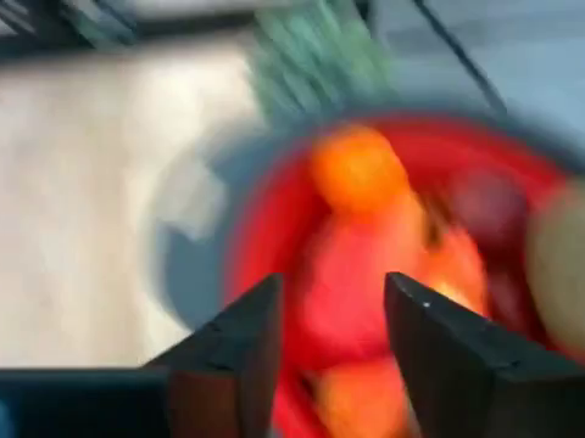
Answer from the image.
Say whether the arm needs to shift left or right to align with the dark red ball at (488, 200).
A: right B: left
A
